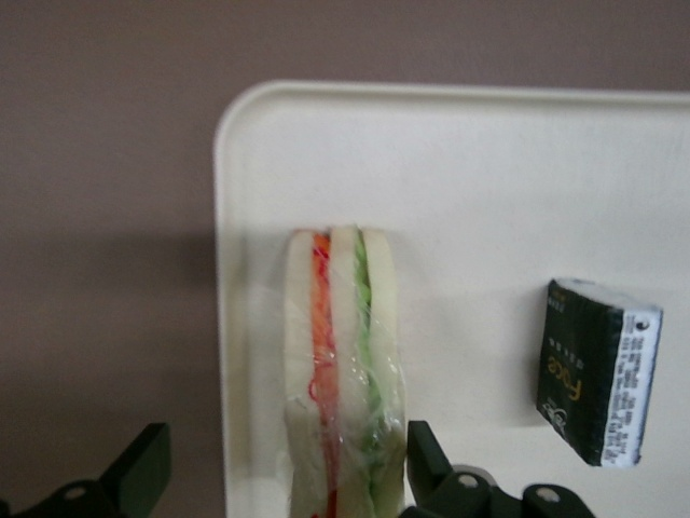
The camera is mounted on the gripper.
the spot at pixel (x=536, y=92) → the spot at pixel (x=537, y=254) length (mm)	81
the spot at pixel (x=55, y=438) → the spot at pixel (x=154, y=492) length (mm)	142
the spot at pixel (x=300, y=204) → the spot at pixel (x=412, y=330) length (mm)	90
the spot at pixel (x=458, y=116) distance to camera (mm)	209
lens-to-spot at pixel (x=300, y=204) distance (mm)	215
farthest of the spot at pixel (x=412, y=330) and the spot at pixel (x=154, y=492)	spot at pixel (x=412, y=330)
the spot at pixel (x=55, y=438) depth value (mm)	237
